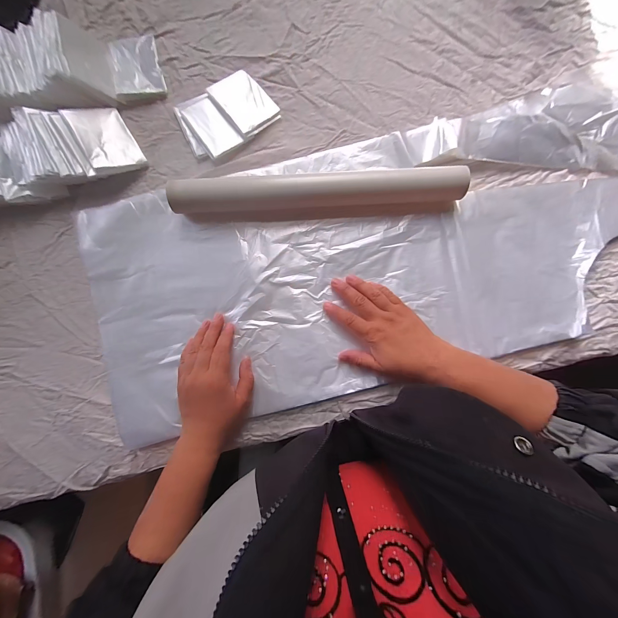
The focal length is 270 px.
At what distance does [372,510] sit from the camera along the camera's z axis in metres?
0.214

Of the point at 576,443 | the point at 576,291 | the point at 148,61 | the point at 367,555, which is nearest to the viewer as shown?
the point at 367,555

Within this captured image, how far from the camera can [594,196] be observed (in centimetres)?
34.5

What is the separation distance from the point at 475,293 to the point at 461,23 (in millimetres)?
386

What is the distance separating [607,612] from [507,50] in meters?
0.573

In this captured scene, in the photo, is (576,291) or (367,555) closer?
(367,555)

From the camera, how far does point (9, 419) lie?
341 mm

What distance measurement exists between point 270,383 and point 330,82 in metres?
0.418

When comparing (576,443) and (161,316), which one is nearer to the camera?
(576,443)

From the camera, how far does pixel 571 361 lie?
0.349 metres

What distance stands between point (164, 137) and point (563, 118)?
529mm

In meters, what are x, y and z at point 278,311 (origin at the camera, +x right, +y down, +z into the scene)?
(-0.040, 0.004, 0.349)

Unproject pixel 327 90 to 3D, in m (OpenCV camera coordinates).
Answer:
(0.026, -0.304, 0.376)

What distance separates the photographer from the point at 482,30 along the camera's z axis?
38.0 cm

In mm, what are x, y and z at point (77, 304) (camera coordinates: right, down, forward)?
(-307, -6, 358)

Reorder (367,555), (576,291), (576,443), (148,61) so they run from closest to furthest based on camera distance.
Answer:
(367,555) < (576,443) < (576,291) < (148,61)

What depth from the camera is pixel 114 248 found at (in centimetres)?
34.8

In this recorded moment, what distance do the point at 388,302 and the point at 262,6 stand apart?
0.461 metres

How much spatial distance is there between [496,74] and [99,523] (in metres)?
0.999

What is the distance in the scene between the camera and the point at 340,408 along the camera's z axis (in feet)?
1.142

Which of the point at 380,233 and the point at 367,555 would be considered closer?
the point at 367,555

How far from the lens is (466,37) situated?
37.9 cm

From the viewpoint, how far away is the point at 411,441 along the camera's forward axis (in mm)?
194
